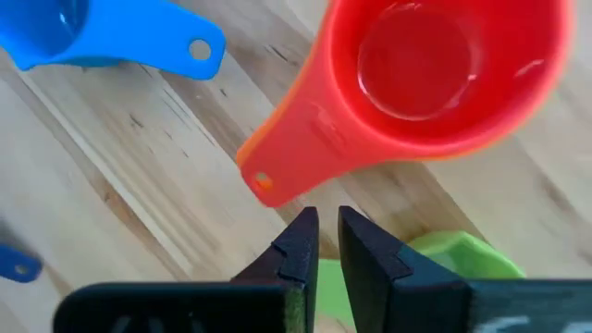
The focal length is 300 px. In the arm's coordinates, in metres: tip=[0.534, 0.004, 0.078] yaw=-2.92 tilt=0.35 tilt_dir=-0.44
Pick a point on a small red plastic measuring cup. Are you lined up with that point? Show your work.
Small red plastic measuring cup: pixel (430, 72)
Where the gripper would land: (353, 181)
Gap right in the image ~ 0.038 m
Gap up in the image ~ 0.060 m
Image right, in the arm's axes = (cos(yaw), sin(yaw)) = (cos(-2.92), sin(-2.92)) = (-0.976, -0.220)
Image up, in the arm's axes = (-sin(yaw), cos(yaw)) = (0.220, -0.976)
Move = gap right * image right + gap up * image up = 0.038 * (-0.976, -0.220) + 0.060 * (0.220, -0.976) = (-0.024, -0.067) m
New position = tip + move = (0.534, 0.004) + (-0.024, -0.067) = (0.510, -0.063) m
Length of the move = sqrt((-0.024)**2 + (-0.067)**2) = 0.071 m
Lined up (within 0.02 m)? 0.071 >= 0.02, so no
